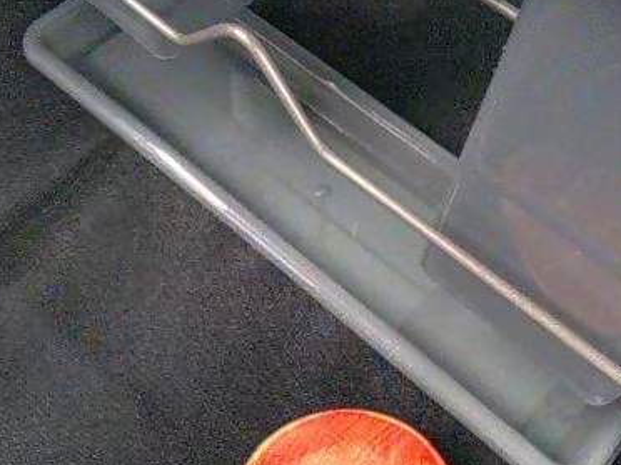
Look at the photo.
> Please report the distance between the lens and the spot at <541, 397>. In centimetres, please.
About 19 cm from the camera.
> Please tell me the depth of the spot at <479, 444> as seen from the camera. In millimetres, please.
190 mm.
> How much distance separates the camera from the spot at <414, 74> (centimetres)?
The spot at <414, 74> sits about 26 cm away.
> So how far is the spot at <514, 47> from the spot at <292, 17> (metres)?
I get 0.18 m.
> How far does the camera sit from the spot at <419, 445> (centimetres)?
The spot at <419, 445> sits about 17 cm away.
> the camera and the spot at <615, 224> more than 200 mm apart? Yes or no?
No.
